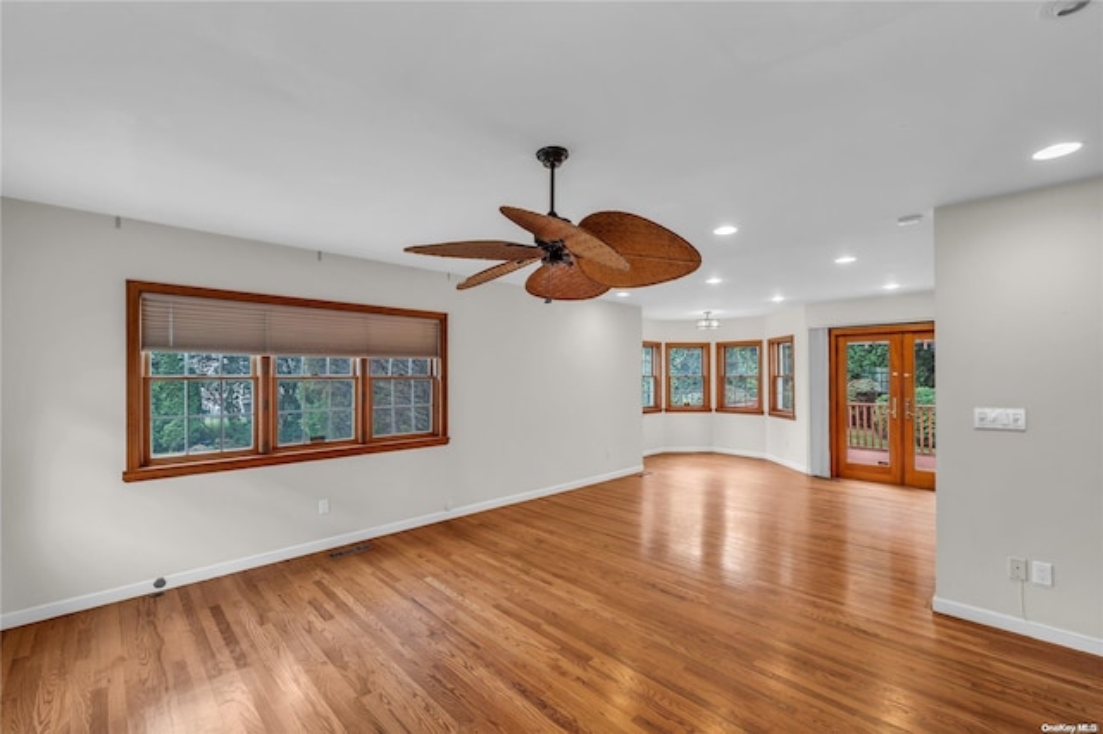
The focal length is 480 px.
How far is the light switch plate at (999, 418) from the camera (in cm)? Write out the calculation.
Opposite edges: (973, 418), (1026, 420)
Actual size ≈ 30.4 cm
Apparent size = √((1026 − 973)² + (420 − 418)²) = 53 px
Distance = focal length × actual size ÷ apparent size = 480 × 30.4 ÷ 53 = 275.3 cm
